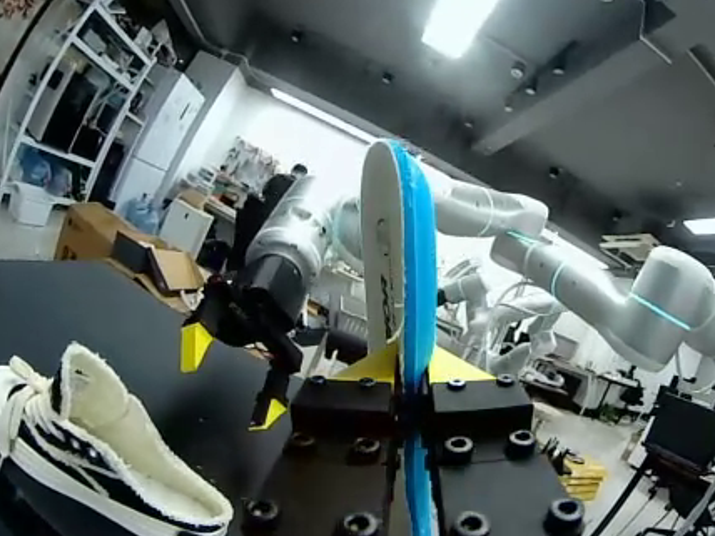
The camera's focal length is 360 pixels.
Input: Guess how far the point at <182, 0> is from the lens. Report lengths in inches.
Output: Looks like 109.1 inches.
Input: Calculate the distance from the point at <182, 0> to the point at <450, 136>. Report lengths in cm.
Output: Approximately 390.9 centimeters.
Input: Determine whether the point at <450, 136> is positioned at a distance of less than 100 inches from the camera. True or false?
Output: False.
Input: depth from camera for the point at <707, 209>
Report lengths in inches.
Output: It's roughly 111.5 inches from the lens.
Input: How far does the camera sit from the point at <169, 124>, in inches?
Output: 139.9 inches from the camera.
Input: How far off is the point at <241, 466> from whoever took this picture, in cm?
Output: 36.8 centimeters.
